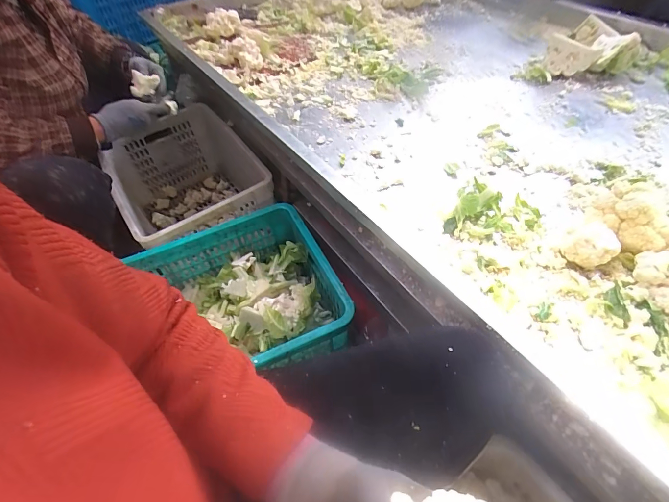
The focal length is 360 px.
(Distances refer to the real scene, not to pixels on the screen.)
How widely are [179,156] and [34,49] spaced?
50.5 cm

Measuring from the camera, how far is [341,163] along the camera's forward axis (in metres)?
0.76

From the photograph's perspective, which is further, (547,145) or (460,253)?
(547,145)

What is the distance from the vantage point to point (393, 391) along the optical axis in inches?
14.22

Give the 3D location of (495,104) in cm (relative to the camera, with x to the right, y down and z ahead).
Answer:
(39.1, -35.4, 87.8)

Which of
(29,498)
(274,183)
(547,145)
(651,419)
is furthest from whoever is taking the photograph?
(274,183)

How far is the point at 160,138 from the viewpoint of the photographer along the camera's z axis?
1.17 meters

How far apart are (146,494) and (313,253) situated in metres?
0.60

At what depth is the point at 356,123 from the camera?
86.9cm

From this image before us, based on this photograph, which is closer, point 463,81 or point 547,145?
point 547,145

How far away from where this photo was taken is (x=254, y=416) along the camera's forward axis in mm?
301

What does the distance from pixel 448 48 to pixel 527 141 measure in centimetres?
56.4

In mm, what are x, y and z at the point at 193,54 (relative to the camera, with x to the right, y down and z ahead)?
(-399, -556, 1028)

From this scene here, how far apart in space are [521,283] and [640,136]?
0.52 meters

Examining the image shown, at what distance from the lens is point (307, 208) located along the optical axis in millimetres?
865

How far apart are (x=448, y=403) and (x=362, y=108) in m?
0.76

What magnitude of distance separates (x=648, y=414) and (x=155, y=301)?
0.53m

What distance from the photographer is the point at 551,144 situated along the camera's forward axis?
76.7 centimetres

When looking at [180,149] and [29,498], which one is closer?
[29,498]

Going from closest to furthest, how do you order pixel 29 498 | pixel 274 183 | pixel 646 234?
pixel 29 498 → pixel 646 234 → pixel 274 183

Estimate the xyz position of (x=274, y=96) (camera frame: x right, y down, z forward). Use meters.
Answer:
(-0.157, -0.408, 0.957)

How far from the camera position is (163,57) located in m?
1.43

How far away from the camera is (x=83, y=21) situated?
38.53 inches
